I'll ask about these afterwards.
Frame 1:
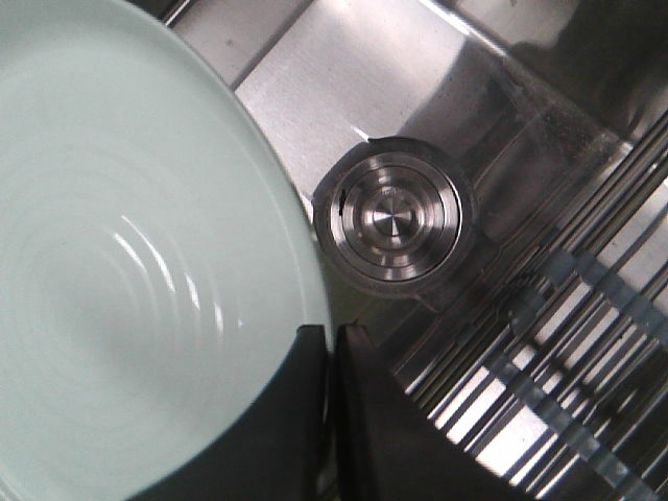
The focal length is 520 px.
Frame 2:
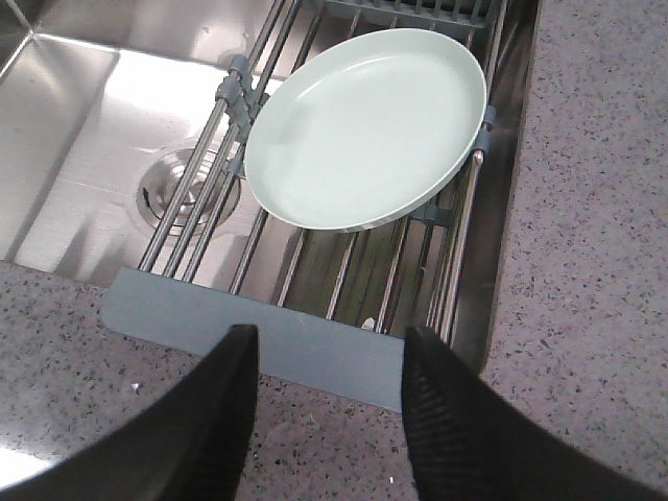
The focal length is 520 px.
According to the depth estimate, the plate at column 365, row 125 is 38.5 cm from the camera.
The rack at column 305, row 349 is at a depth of 24.7 cm.
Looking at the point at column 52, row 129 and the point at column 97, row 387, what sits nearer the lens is the point at column 97, row 387.
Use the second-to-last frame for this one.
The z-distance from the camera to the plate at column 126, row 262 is 15.2 cm.
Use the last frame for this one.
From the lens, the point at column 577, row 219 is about 28.3 cm away.
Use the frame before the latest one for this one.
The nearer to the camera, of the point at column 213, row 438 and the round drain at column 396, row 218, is the point at column 213, row 438.
